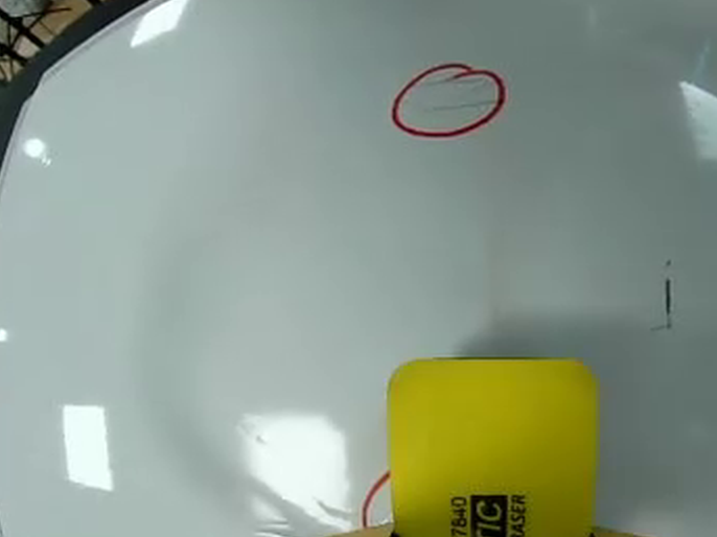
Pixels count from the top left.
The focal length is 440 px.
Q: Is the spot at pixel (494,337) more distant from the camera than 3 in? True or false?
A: true
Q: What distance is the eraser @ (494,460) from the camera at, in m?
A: 0.083 m or so.
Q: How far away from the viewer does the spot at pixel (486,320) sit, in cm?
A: That's 13.7 cm.
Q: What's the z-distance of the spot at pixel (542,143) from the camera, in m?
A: Estimated at 0.145 m.
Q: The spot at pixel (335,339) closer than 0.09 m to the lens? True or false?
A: false
